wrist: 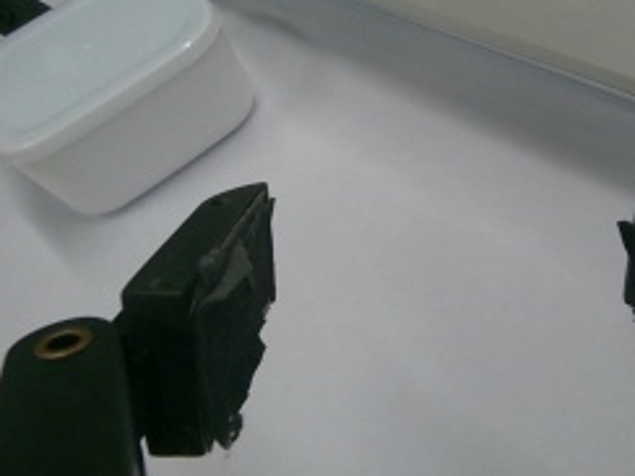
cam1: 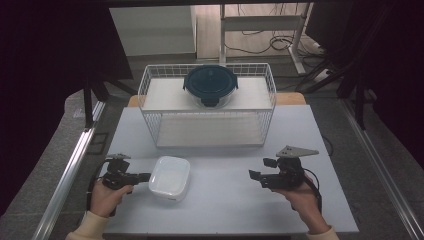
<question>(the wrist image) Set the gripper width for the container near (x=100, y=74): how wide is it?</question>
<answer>11.8 cm</answer>
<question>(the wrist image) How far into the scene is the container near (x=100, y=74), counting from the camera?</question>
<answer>27.1 cm</answer>
